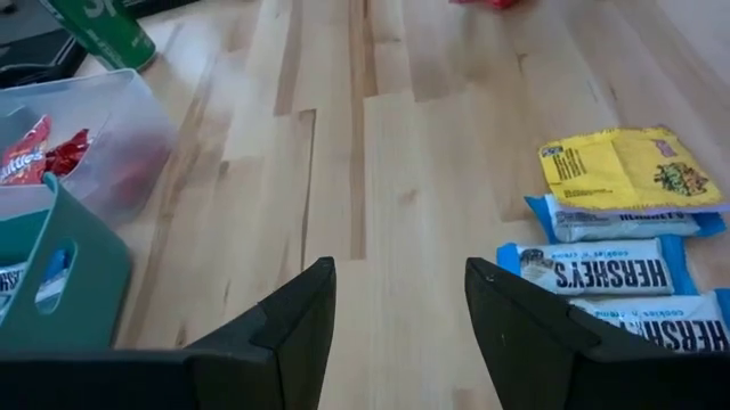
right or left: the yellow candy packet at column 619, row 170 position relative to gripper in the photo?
Right
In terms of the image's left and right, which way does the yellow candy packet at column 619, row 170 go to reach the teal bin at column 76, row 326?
Left
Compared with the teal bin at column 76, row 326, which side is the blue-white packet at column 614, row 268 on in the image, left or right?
Right
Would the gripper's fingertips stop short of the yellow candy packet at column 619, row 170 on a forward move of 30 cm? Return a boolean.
False
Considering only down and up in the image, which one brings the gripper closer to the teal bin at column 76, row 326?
Down
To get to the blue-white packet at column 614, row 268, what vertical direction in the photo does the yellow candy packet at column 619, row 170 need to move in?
Down
